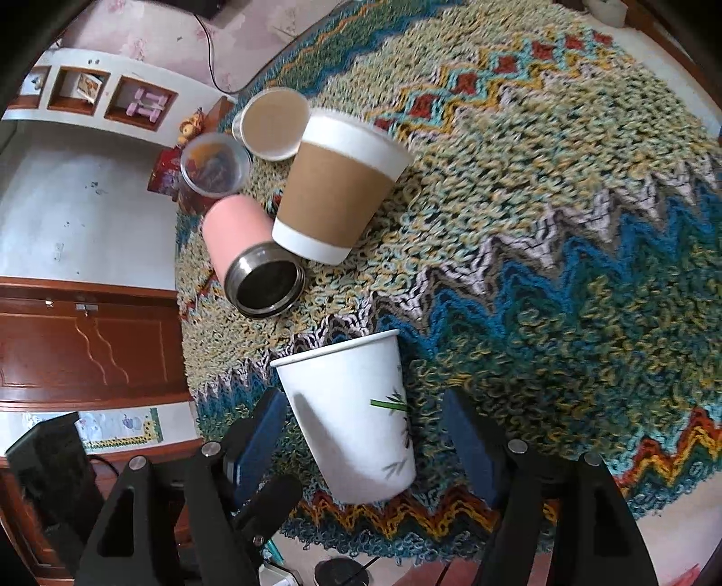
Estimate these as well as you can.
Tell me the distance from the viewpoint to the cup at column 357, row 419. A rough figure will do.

5 inches.

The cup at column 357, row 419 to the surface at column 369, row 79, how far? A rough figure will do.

11 inches.

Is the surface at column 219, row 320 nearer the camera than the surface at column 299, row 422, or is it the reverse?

The surface at column 299, row 422.

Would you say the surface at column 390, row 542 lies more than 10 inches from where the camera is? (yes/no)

No.

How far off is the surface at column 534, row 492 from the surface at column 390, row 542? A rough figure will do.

7 inches.

